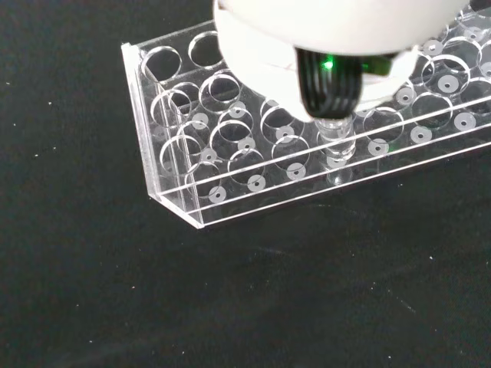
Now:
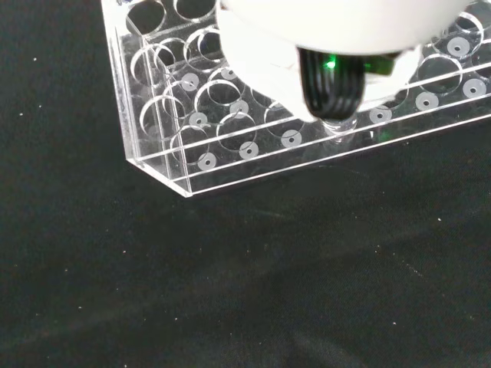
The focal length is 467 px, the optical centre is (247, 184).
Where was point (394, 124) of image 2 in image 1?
[392, 156]
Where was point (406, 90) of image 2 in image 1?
[402, 127]
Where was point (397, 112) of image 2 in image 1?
[394, 145]
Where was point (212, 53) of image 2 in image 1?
[221, 93]
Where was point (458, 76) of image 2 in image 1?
[449, 112]
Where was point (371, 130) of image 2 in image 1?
[371, 162]
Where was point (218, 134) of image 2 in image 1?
[229, 170]
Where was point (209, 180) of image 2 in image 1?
[220, 212]
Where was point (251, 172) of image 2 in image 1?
[259, 203]
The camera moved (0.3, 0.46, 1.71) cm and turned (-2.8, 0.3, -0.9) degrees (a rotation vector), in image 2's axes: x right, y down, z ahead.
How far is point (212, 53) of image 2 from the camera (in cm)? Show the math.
Same point in image 1: (221, 93)
Lens distortion: small
Without the rotation = (221, 93) rotated by (2.8, -0.3, 0.9) degrees = (220, 69)
Shift in y = 69 - 53 = 16 px
Pixels from centre = 69 - 184 = -115 px
Depth = (focal length × move down - pixels from centre × move ahead) / shift = (467 × 0.46 - (-115) × 1.71) / 16 = (214.82 - (-196.65)) / 16 = 411.47 / 16 = 25.7 cm
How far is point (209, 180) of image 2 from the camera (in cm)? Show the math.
Same point in image 1: (220, 212)
Lens distortion: small
Without the rotation = (220, 212) rotated by (2.8, -0.3, 0.9) degrees = (217, 189)
Shift in y = 189 - 180 = 9 px, too small to triangulate
Estimated depth ≈ 25.4 cm
